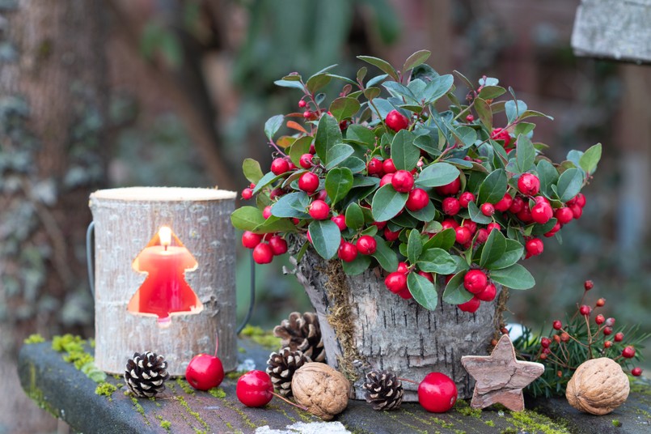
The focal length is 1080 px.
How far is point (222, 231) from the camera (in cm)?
76.9
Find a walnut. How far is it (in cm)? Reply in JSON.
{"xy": [598, 386], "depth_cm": 66.6}
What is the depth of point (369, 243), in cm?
64.4
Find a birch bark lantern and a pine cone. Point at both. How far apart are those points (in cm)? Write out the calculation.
Birch bark lantern: pixel (164, 274), depth ≈ 75.6 cm
Pine cone: pixel (302, 335), depth ≈ 75.9 cm
Offset in the image plane ≈ 10.6 cm
Depth offset = 75.9 − 75.6 = 0.3 cm
Distance = √(offset in the image plane² + depth offset²) = √(10.6² + 0.3²) = 10.6 cm
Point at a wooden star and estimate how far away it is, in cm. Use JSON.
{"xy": [500, 376], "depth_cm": 68.0}
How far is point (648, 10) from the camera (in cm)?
81.5
